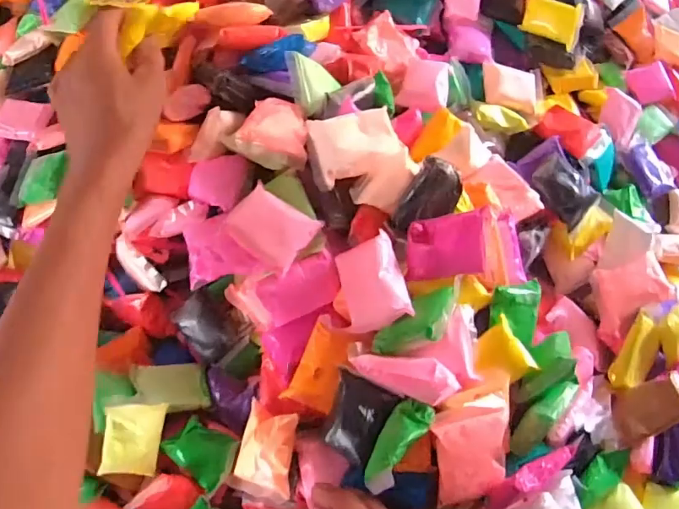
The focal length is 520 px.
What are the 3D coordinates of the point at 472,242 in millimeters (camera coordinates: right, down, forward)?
(91, -7, 344)

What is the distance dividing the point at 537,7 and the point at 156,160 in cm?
42.2

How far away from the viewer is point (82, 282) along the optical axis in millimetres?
284

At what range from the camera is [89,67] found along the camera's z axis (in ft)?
1.054

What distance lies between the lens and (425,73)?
447 mm

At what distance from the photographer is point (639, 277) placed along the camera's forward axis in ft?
1.221

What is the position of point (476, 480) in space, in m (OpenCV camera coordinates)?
(0.097, 0.150, 0.317)

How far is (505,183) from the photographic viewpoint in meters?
0.422

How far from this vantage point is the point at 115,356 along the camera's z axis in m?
0.400

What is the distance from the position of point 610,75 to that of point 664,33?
9.4 cm

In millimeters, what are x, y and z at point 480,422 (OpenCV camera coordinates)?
(94, 108, 315)

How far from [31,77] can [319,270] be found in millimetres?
365

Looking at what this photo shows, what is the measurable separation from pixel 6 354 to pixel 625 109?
573mm

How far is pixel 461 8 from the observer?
50.2cm

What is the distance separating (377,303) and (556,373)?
0.135 m

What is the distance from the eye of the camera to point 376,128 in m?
0.373

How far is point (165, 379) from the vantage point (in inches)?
15.81
